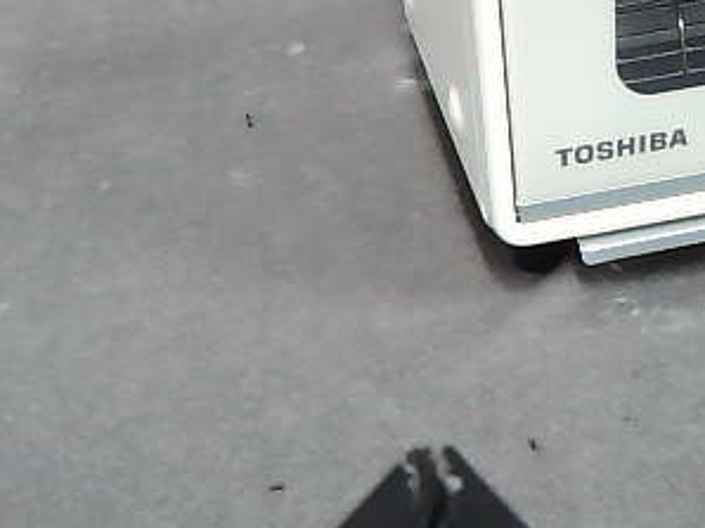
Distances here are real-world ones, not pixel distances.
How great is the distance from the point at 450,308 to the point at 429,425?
0.185 ft

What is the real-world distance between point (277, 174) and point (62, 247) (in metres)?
0.09

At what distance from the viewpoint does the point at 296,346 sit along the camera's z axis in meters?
0.35

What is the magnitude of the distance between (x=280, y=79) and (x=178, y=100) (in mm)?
51

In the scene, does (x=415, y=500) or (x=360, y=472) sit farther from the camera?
(x=360, y=472)

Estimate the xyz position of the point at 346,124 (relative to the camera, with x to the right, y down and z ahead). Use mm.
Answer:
(-3, -63, 486)

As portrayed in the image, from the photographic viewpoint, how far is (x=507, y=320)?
34.9cm

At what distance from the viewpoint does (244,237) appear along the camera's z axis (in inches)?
16.44

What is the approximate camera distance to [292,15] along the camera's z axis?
2.005 feet

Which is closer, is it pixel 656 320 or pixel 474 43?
pixel 474 43

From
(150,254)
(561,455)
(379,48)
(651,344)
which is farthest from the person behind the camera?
(379,48)

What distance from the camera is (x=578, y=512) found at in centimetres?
27.6

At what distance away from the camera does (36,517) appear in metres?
0.31

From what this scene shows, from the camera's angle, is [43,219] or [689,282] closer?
[689,282]

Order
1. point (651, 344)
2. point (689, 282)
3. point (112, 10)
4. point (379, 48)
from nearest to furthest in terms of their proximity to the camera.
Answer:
point (651, 344) < point (689, 282) < point (379, 48) < point (112, 10)

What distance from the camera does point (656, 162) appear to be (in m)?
0.33

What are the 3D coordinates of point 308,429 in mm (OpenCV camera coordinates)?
(-13, 49, 320)

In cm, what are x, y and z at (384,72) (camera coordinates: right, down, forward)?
(1.6, -9.4, 52.7)

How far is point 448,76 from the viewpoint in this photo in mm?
374

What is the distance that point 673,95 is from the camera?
31.5cm

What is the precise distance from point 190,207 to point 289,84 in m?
0.12

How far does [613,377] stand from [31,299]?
0.21 meters

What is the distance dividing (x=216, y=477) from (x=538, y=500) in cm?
9.2
